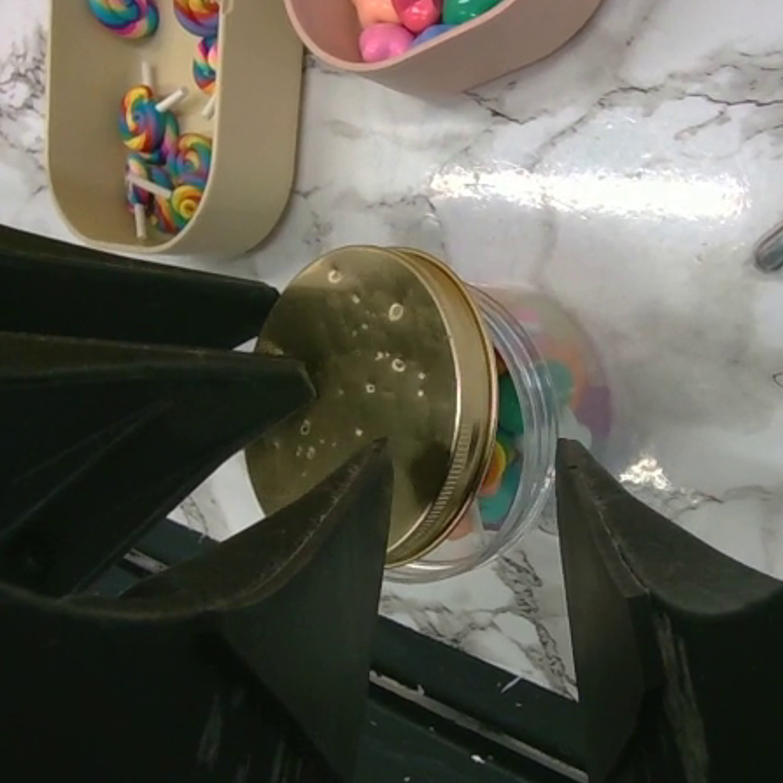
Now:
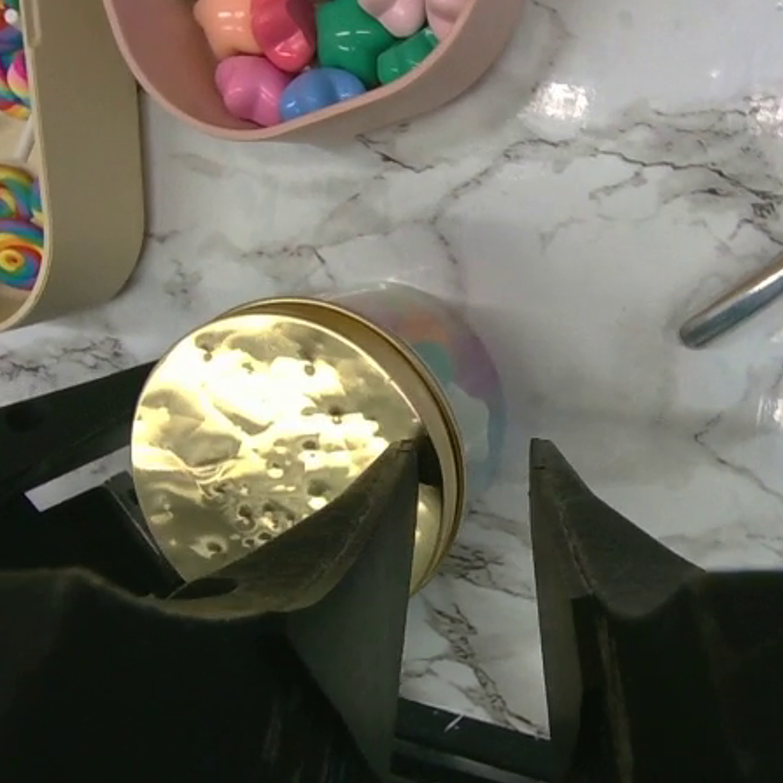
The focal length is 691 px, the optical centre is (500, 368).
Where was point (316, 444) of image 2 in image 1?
moved
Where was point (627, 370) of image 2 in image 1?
[706, 306]
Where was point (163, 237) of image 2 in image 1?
[307, 193]
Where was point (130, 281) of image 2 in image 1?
[275, 230]
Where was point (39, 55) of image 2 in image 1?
[228, 22]
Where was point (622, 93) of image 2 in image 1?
[710, 39]
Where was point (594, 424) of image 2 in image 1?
[670, 363]
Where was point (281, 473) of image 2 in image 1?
moved
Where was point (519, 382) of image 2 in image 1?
[599, 320]
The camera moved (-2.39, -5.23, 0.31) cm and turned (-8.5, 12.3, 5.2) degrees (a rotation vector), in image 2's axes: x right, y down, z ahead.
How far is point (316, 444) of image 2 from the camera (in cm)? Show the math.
Match in image 1: it moved, so can't triangulate
Depth by eye ≈ 15.7 cm
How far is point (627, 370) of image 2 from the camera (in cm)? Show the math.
Match in image 1: (706, 306)
Lens distortion: small
Without the rotation = (706, 306) rotated by (8.5, -12.3, -5.2) degrees = (544, 193)
Parallax in y = 193 − 370 = -177 px
Pixels from centre = 193 − 368 = -175 px
Depth = (focal length × move down − pixels from centre × move ahead) / parallax = (691 × (-5.23) − (-175) × 0.31) / (-177) = (-3613.93 − (-54.25)) / (-177) = -3559.68 / (-177) = 20.1 cm
